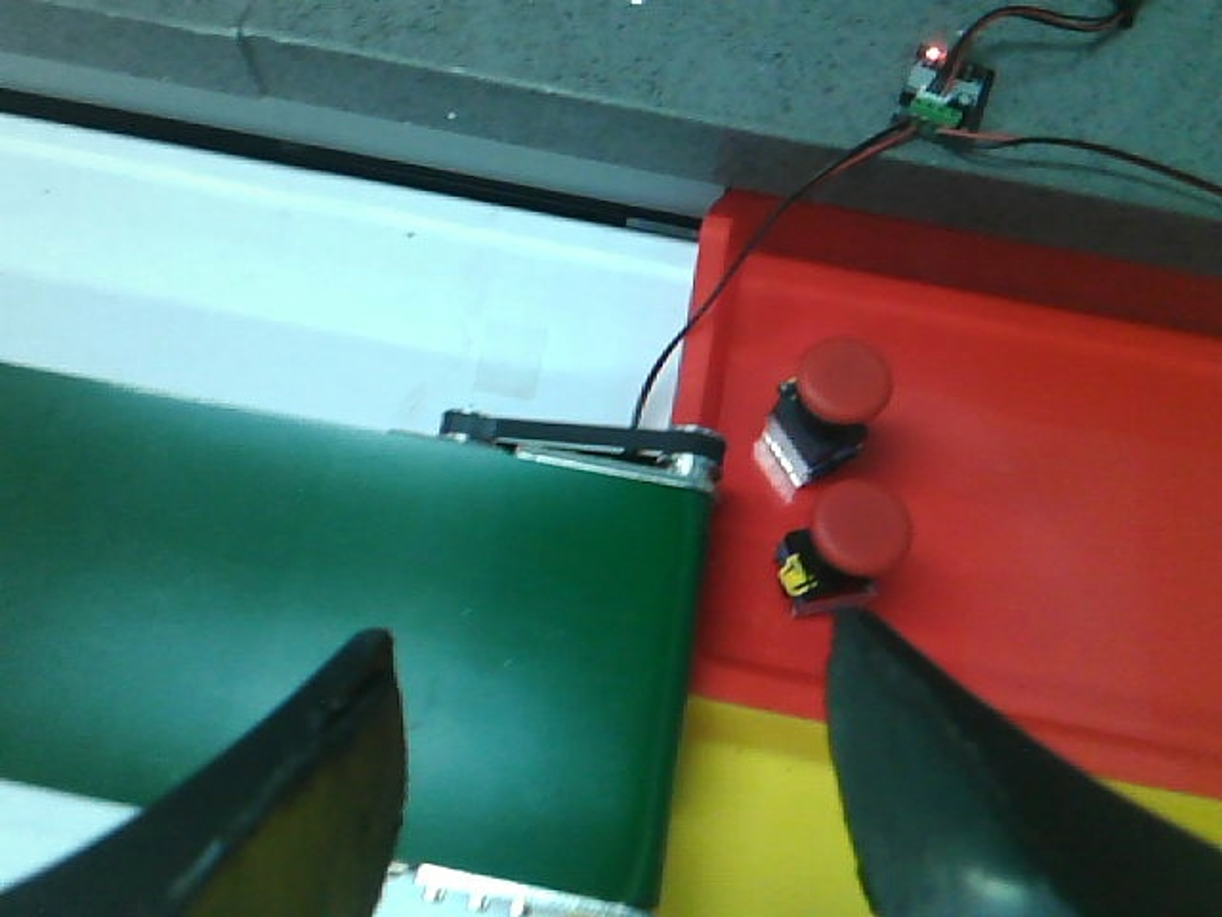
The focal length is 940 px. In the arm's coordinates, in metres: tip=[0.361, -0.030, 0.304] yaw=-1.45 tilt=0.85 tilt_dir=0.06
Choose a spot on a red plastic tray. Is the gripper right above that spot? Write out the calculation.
Red plastic tray: at (1045, 440)
Where the gripper would land: (584, 847)
Offset right in the image: about 0.221 m
Offset up in the image: about 0.181 m
Image right, in the arm's axes = (cos(yaw), sin(yaw)) = (cos(-1.45), sin(-1.45)) = (0.121, -0.993)
Image up, in the arm's axes = (-sin(yaw), cos(yaw)) = (0.993, 0.121)
Move = offset right * image right + offset up * image up = 0.221 * (0.121, -0.993) + 0.181 * (0.993, 0.121) = (0.206, -0.198) m
New position = tip + move = (0.361, -0.030) + (0.206, -0.198) = (0.567, -0.228) m
Distance to move = sqrt(0.206^2 + (-0.198)^2) = 0.286 m
Lined up (within 0.02 m)? 0.286 >= 0.02, so no
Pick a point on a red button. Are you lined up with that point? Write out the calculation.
Red button: at (842, 371)
Where the gripper would land: (584, 847)
Offset right in the image: about 0.102 m
Offset up in the image: about 0.171 m
Image right, in the arm's axes = (cos(yaw), sin(yaw)) = (cos(-1.45), sin(-1.45)) = (0.121, -0.993)
Image up, in the arm's axes = (-sin(yaw), cos(yaw)) = (0.993, 0.121)
Move = offset right * image right + offset up * image up = 0.102 * (0.121, -0.993) + 0.171 * (0.993, 0.121) = (0.182, -0.081) m
New position = tip + move = (0.361, -0.030) + (0.182, -0.081) = (0.543, -0.111) m
Distance to move = sqrt(0.182^2 + (-0.081)^2) = 0.199 m
Lined up (within 0.02 m)? 0.199 >= 0.02, so no
